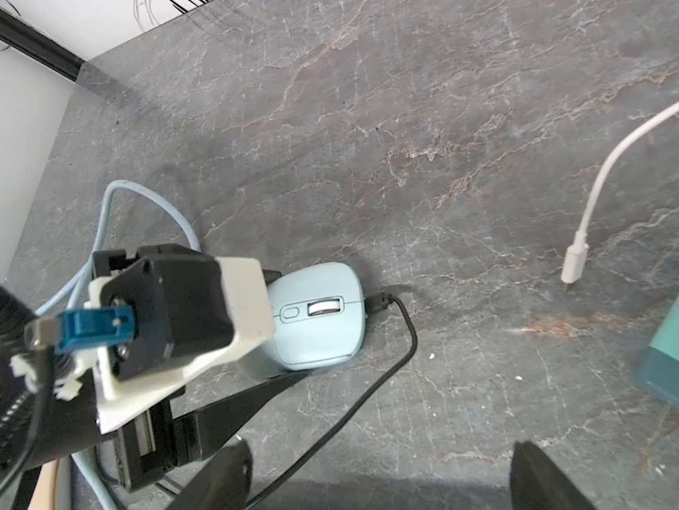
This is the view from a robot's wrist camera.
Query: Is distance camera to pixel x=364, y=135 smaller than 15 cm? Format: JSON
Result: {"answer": false}
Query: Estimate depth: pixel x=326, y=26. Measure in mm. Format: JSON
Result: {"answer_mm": 345}
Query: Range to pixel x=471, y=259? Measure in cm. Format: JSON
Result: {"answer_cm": 22.0}
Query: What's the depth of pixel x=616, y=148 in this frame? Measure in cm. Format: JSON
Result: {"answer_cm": 18.2}
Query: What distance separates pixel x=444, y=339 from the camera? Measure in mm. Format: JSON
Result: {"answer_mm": 218}
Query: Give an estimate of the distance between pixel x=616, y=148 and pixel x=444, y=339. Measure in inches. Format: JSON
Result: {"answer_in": 5.0}
